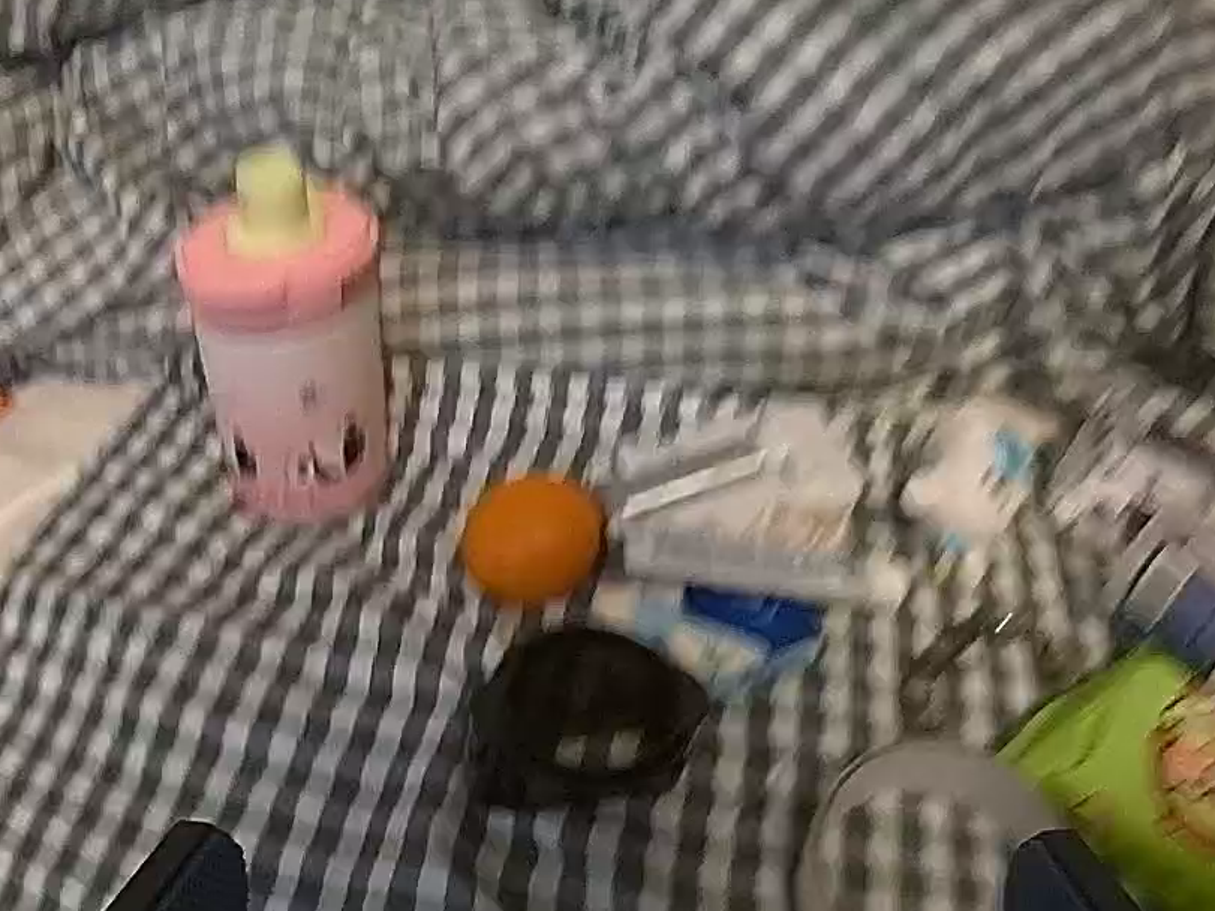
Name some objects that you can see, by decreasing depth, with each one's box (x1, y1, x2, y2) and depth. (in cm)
orange fruit: [460, 475, 605, 605]; 35.1 cm
white tube: [614, 526, 912, 607]; 34.4 cm
pink tumbler: [175, 148, 390, 521]; 31.4 cm

